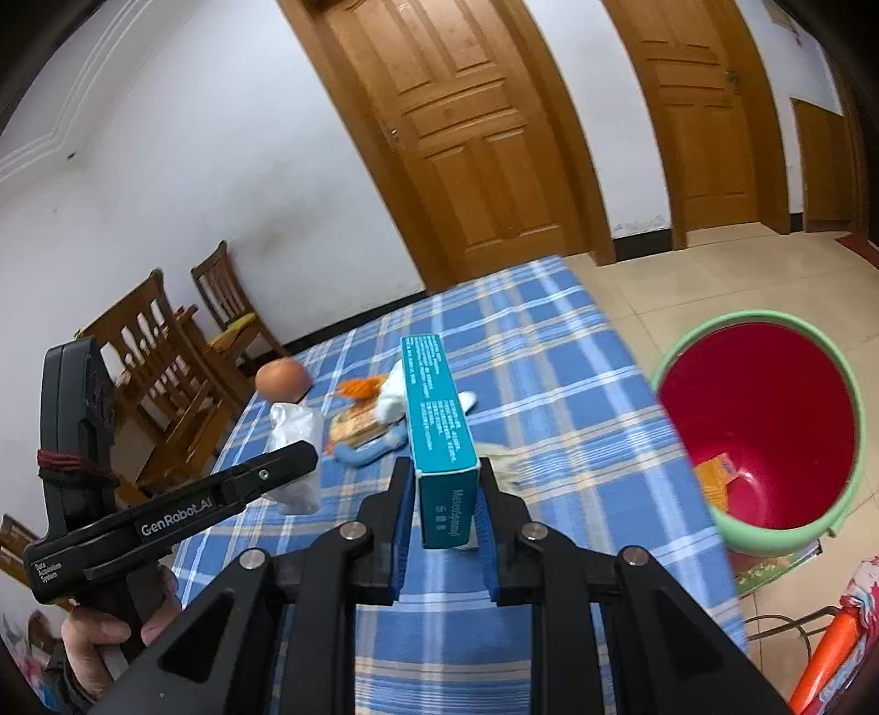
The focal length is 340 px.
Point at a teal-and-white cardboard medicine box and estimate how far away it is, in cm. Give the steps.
Position in the image: (444, 455)
Edges: (410, 444), (471, 436)
Span in the image = sqrt((471 - 410)**2 + (444 - 436)**2) = 62 px
True span ~ 1.9 cm
Depth = focal length * true span / span in the image = 340 * 1.9 / 62 = 10.4 cm
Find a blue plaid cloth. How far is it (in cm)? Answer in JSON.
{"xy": [560, 388], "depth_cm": 27.1}
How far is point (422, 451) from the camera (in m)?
0.101
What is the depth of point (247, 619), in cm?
4.6
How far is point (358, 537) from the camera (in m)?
0.075
